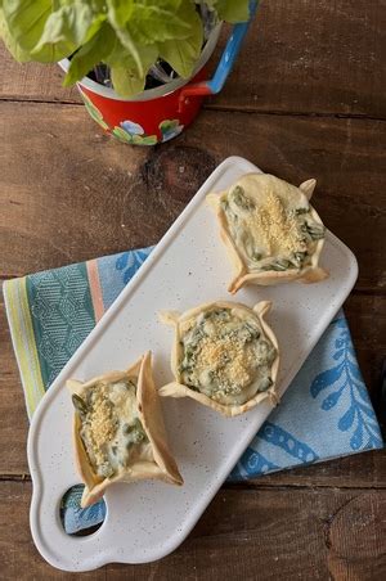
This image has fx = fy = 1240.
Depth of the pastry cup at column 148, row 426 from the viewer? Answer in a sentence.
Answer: The pastry cup at column 148, row 426 has a depth from the camera of 0.949m.
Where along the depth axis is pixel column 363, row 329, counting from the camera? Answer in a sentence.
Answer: The camera sees pixel column 363, row 329 at a depth of 1.037m.
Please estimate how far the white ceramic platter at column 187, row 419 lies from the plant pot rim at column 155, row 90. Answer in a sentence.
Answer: As the crow flies, the white ceramic platter at column 187, row 419 to the plant pot rim at column 155, row 90 is 0.266m.
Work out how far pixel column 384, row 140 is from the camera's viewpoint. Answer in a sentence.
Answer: From the viewpoint of this photo, pixel column 384, row 140 is 1.056m away.
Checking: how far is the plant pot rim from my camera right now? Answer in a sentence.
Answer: The distance from the camera to the plant pot rim is 0.928m.
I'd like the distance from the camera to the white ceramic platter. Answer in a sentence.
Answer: The white ceramic platter has a depth from the camera of 1.003m.
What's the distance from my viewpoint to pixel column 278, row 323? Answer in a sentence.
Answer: The distance from the camera to pixel column 278, row 323 is 1.012m.
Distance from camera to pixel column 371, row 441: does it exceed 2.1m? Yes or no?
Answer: no
